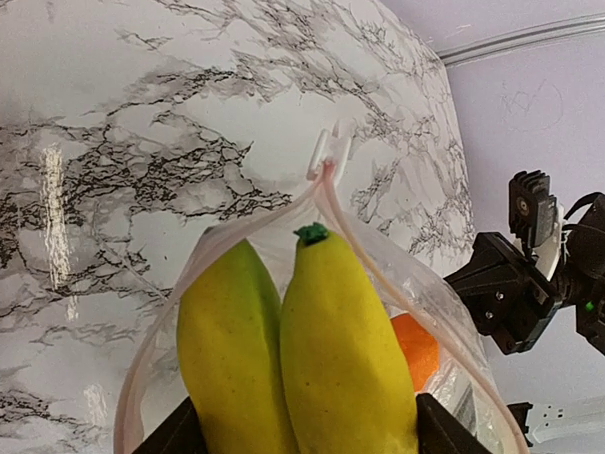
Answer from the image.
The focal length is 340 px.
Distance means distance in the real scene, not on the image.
The distance separating point [51, 118] and point [489, 50] is roughly 0.800 metres.
Looking at point [177, 447] and point [460, 177], the camera sits closer to point [177, 447].
Of point [51, 118] and point [195, 11], the one farther from the camera is point [195, 11].
From where the picture was taken, point [239, 47] is about 0.221 metres away.
In the comparison between point [489, 50] and point [130, 364], the closer to the camera is point [130, 364].
Point [130, 364] and point [177, 447] sit about 0.098 metres from each other.
Between point [195, 11] and point [460, 177], the distance is 0.567 metres.
